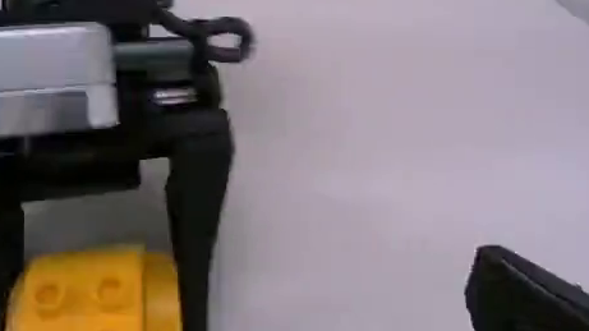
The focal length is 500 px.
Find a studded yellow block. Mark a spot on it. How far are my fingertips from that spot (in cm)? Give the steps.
Where the fingertips would meet: pixel (233, 277), depth: about 9.5 cm
Studded yellow block: pixel (93, 317), depth: about 14.5 cm
Ahead = object depth - fingertip depth = 14.5 - 9.5 = 5.0 cm
Right of the fingertips: about -4.0 cm
Down from the fingertips: about 3.0 cm
Straight-line distance = sqrt(ahead^2 + right^2 + down^2) = sqrt(5.0^2 + (-4.0)^2 + 3.0^2) = 7.1 cm
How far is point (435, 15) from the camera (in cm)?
40.9
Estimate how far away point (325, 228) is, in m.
0.23
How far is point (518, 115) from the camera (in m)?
0.31
